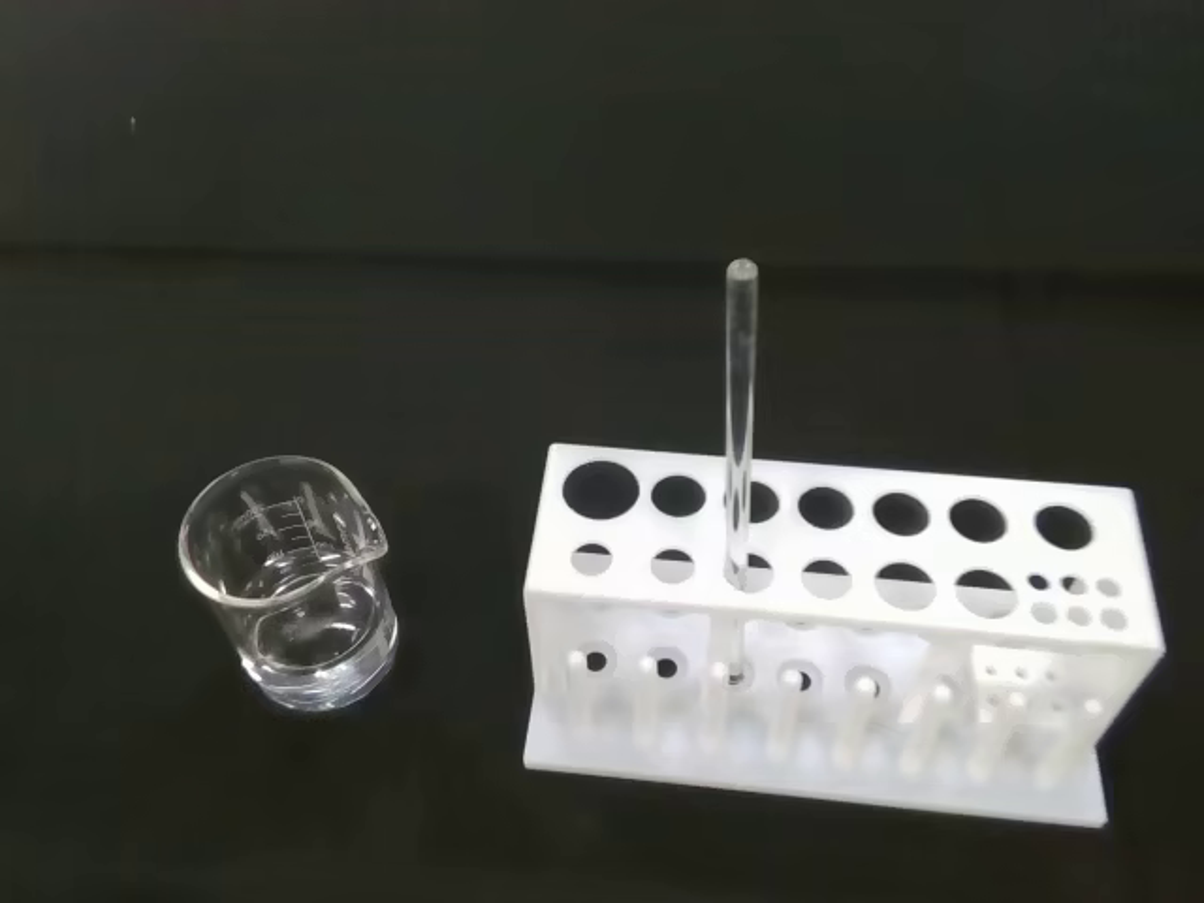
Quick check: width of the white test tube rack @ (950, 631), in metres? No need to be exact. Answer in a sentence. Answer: The physical width of the white test tube rack @ (950, 631) comes out to 0.13 m.
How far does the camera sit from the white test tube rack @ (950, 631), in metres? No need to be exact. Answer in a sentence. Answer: In camera coordinates, the white test tube rack @ (950, 631) has a depth of 0.41 m.
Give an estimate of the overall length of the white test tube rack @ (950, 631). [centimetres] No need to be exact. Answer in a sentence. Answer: Judging from the image, the white test tube rack @ (950, 631) is about 22 cm long.
